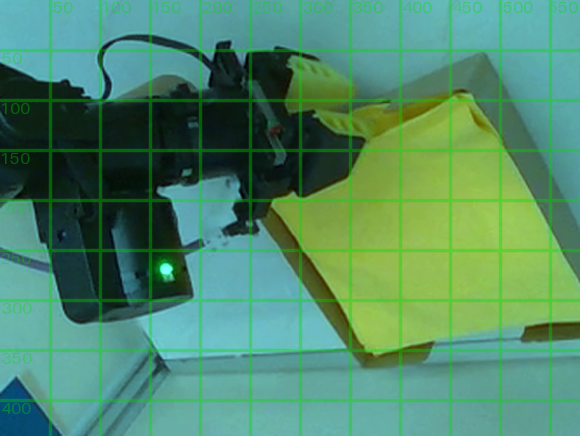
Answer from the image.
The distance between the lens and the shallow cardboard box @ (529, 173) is 461 mm.
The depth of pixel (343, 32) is 501 mm.
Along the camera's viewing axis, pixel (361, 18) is 489 mm out.
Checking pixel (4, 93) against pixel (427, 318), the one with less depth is pixel (4, 93).
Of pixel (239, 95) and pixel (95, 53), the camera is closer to pixel (239, 95).
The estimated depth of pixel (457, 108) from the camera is 437 mm.
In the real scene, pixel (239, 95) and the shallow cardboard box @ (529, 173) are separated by 199 mm, point to point.
